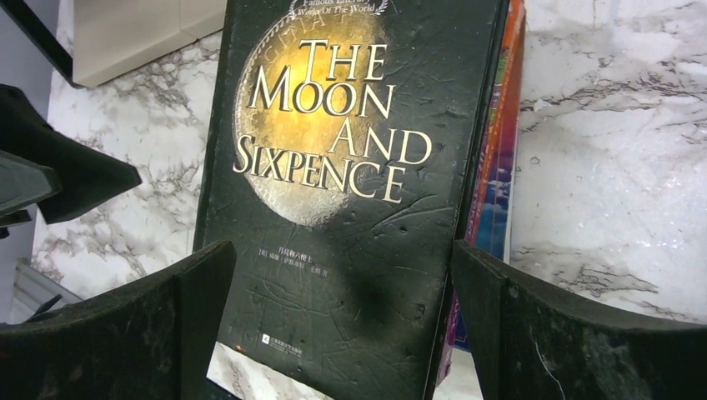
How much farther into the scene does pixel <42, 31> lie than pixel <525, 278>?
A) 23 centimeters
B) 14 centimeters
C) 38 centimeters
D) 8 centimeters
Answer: C) 38 centimeters
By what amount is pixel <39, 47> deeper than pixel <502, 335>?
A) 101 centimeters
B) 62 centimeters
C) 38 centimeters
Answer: C) 38 centimeters
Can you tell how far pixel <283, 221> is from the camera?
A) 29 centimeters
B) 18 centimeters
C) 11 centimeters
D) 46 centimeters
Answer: B) 18 centimeters
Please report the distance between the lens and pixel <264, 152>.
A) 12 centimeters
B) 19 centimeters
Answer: B) 19 centimeters
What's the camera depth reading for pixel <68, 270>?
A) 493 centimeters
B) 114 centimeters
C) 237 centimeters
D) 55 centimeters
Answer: D) 55 centimeters
